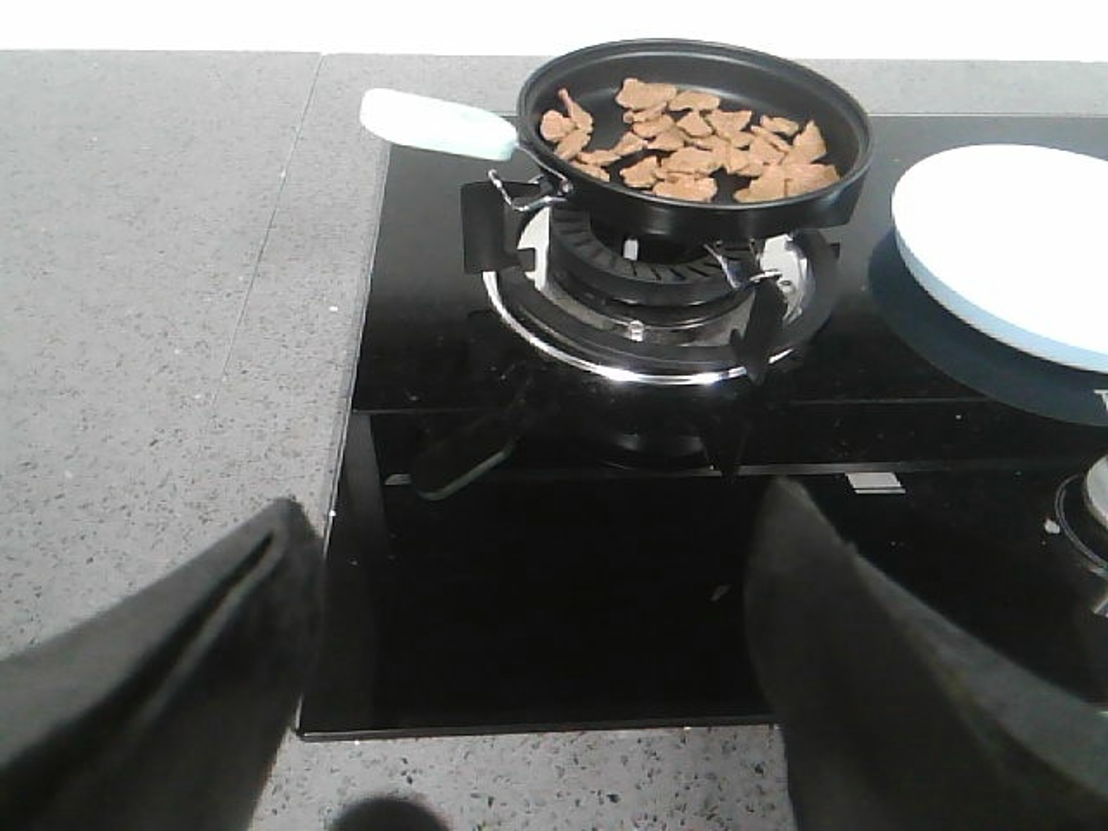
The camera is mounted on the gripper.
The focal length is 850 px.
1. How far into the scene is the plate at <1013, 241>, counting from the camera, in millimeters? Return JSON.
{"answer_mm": 481}
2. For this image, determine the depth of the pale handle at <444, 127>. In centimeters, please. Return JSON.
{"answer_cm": 32.8}
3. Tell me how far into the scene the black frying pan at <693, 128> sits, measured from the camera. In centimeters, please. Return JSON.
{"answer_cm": 41.3}
